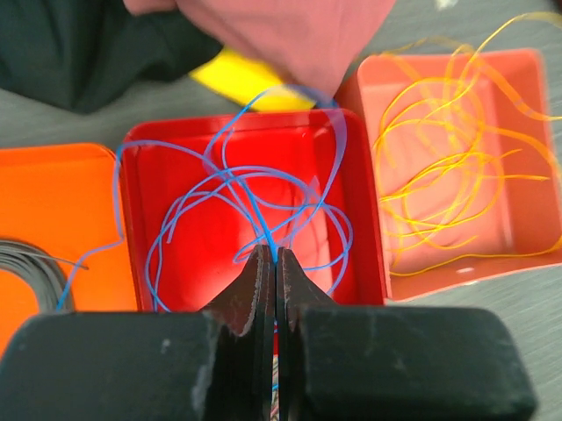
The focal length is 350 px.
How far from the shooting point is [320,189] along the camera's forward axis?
1.063 ft

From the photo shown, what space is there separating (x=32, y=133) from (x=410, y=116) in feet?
1.12

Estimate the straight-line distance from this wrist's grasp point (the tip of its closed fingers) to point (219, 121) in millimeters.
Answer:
148

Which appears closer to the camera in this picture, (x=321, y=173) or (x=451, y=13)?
(x=321, y=173)

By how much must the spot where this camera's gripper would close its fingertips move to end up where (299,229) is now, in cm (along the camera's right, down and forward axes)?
(1.9, -0.3, 16.9)

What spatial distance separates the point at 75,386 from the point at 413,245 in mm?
349

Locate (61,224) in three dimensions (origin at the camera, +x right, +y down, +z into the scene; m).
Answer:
(-0.179, 0.010, 0.278)

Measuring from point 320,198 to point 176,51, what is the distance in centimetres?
17.0

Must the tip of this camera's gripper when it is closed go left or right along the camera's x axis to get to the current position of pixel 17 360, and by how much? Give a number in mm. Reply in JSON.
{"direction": "left", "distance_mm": 21}

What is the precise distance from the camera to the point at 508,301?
1.209 ft

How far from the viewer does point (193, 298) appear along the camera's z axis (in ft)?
0.97

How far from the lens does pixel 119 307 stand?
0.29 meters

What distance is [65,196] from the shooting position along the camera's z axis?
0.28 m

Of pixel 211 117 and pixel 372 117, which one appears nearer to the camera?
pixel 211 117

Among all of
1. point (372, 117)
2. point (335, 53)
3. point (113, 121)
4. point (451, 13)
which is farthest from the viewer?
point (451, 13)

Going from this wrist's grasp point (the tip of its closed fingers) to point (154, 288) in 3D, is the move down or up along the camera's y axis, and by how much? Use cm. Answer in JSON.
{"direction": "down", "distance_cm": 4.5}

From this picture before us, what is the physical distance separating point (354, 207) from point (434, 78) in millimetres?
164

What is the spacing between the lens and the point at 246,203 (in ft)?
1.01

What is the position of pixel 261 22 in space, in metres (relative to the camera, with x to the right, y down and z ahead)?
(-0.014, -0.126, 0.226)

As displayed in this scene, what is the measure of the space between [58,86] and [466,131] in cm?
37.0

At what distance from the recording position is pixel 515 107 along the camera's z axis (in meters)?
0.34

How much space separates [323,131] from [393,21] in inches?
5.56

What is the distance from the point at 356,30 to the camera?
26.5 cm

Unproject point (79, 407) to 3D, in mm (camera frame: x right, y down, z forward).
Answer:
(-17, 16, 29)

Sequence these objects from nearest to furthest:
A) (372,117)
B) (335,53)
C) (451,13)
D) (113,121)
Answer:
(335,53) → (113,121) → (372,117) → (451,13)

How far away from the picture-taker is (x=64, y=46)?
22.3cm

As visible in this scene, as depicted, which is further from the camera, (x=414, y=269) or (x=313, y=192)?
(x=414, y=269)
